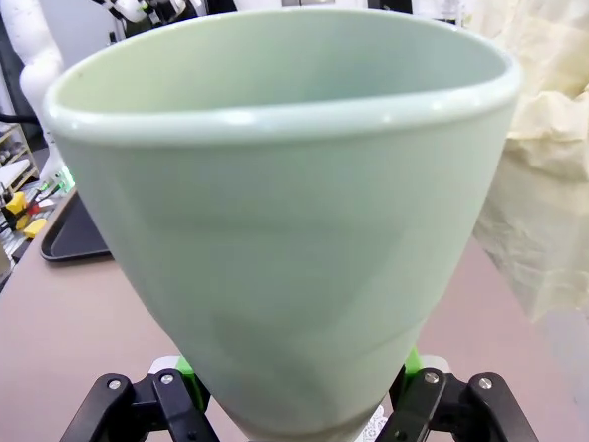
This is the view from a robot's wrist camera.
Input: I need to know which of the spot at x=375, y=271 and the yellow sleeve seen at x=551, y=170 is farther from the camera.
A. the spot at x=375, y=271
B. the yellow sleeve seen at x=551, y=170
Output: B
Input: From the camera, how far is the spot at x=492, y=359?
A. 24.1 cm
B. 40.3 cm
Output: A
Input: Distance of the spot at x=216, y=71 from camera < 20 cm?
A. Yes
B. No
Output: A
Input: Between the yellow sleeve seen at x=551, y=170 and the spot at x=452, y=349, what's the distance?
A. 32.6 cm
B. 18.1 cm
C. 10.0 cm
D. 58.8 cm
Output: A
Input: What's the distance from my viewpoint to the spot at x=452, y=349?
A. 15.9 cm
B. 25.7 cm
Output: B
Input: I'd like the distance from the camera to the spot at x=468, y=51.
A. 7.6 cm
B. 12.3 cm
C. 32.3 cm
D. 19.9 cm
Output: A
